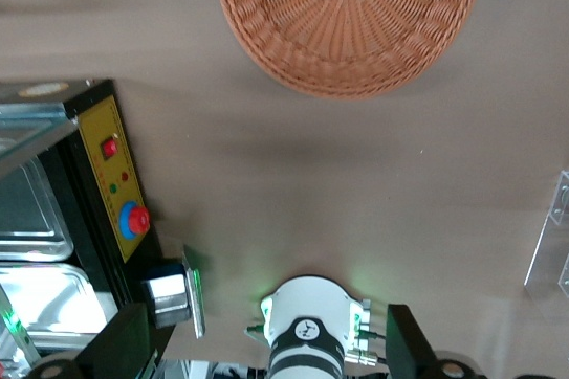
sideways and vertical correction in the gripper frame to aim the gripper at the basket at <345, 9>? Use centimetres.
right: 7, then up: 20

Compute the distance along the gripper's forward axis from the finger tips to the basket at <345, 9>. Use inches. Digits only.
15

